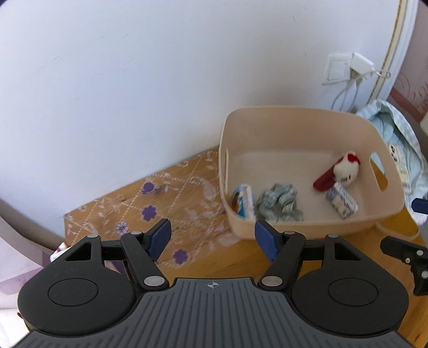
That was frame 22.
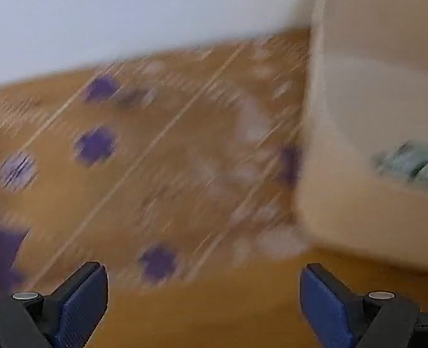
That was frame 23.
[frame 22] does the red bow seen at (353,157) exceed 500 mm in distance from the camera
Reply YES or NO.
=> NO
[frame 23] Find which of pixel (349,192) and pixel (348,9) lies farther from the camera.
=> pixel (348,9)
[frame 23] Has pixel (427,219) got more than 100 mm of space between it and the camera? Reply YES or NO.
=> YES
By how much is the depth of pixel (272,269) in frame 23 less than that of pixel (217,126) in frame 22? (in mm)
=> 94
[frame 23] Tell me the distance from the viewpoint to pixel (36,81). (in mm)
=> 378
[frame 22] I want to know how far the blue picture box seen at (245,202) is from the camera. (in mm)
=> 309
